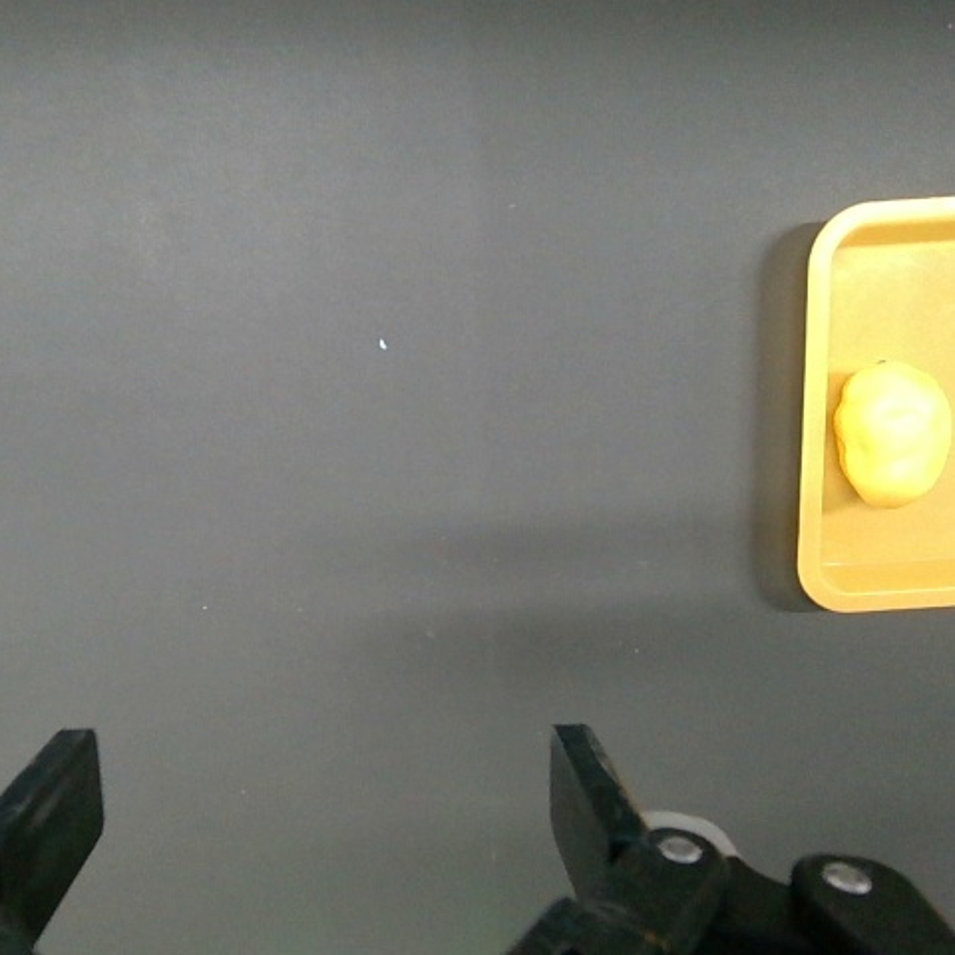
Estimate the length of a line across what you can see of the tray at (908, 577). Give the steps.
Actual size ≈ 26.1 cm
Edge pixels: (901, 201), (901, 607)
Size in the image = 607 - 201 = 406 px
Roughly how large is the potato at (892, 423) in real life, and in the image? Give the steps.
Actual size ≈ 8.9 cm
Edge pixels: (892, 363), (892, 508)
Size in the image = 508 - 363 = 145 px
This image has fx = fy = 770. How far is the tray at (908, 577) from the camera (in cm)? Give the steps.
Depth = focal length · actual size / size in the image = 770 · 26.1 / 406 = 49.5 cm
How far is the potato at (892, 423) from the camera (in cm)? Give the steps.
Depth = focal length · actual size / size in the image = 770 · 8.9 / 145 = 47.3 cm
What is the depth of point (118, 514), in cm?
53.2
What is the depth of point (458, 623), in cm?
54.6
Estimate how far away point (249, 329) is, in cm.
50.9
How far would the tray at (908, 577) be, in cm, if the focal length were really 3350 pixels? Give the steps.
Depth = focal length · actual size / size in the image = 3350 · 26.1 / 406 = 215.4 cm
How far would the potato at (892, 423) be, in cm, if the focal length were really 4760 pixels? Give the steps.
Depth = focal length · actual size / size in the image = 4760 · 8.9 / 145 = 292.2 cm
